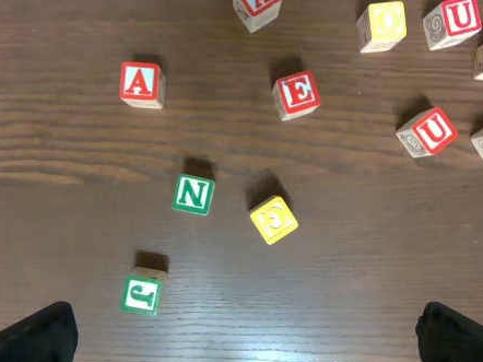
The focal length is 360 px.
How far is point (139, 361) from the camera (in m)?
0.321
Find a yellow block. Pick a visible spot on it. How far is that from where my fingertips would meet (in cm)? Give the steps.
Where the fingertips would meet: pixel (240, 323), depth ≈ 9.5 cm
Yellow block: pixel (274, 220), depth ≈ 29.1 cm
Ahead = object depth − fingertip depth = 29.1 − 9.5 = 19.6 cm
Right of the fingertips ≈ 2.6 cm
Down from the fingertips ≈ -1.5 cm
Total distance = √(ahead² + right² + down²) = √(19.6² + 2.6² + (-1.5)²) = 19.8 cm
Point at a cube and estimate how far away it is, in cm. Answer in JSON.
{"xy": [451, 22], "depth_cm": 29.1}
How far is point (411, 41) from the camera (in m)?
0.320
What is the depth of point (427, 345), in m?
0.087
